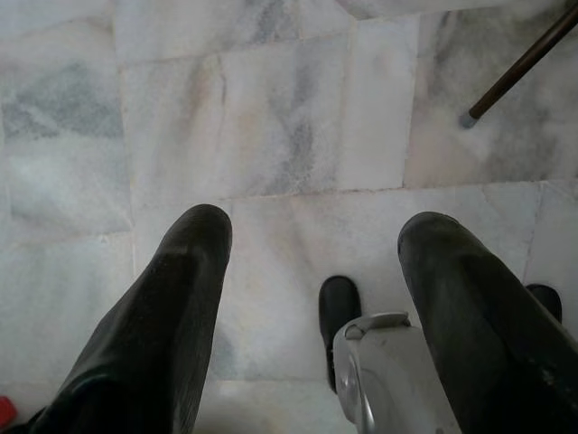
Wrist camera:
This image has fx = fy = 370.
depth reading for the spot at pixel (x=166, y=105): 68 centimetres
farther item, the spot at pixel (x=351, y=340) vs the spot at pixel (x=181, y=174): the spot at pixel (x=181, y=174)
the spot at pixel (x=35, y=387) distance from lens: 69 centimetres
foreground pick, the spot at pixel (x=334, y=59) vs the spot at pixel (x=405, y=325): the spot at pixel (x=405, y=325)
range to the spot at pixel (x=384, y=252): 62 centimetres
